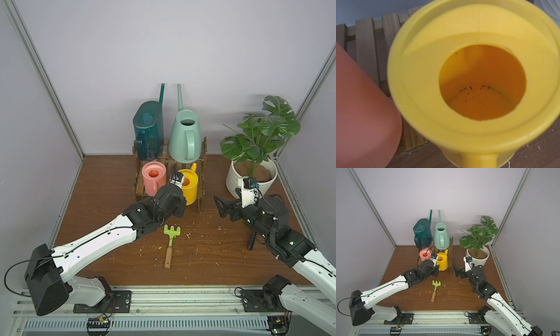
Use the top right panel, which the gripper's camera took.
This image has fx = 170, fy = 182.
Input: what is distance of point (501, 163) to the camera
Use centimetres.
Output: Maybe 9.4cm.
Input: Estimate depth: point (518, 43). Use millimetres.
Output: Its depth is about 90mm.
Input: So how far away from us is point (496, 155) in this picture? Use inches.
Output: Depth: 3.0in.
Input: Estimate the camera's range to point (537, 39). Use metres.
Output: It's about 0.088m away.
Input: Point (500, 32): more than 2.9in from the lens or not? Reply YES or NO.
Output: YES
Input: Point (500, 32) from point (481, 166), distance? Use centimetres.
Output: It's about 6.7cm.
